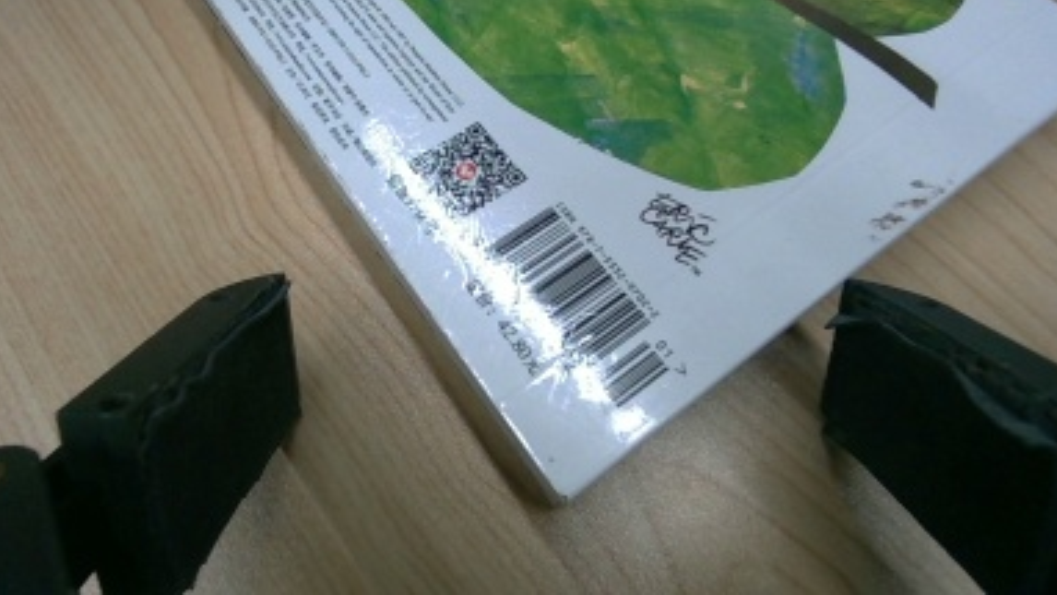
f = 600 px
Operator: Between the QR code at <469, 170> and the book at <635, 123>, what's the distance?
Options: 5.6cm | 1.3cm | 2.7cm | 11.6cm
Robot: 2.7cm
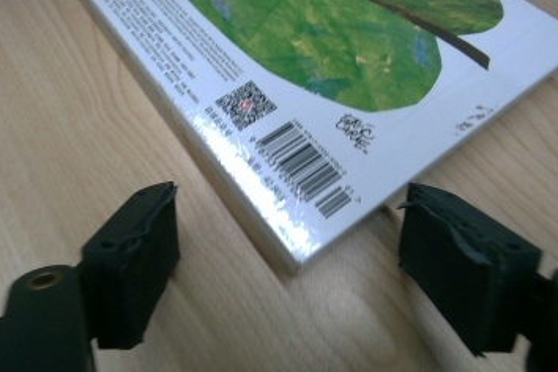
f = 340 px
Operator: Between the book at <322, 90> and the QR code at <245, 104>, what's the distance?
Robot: 2.6cm.
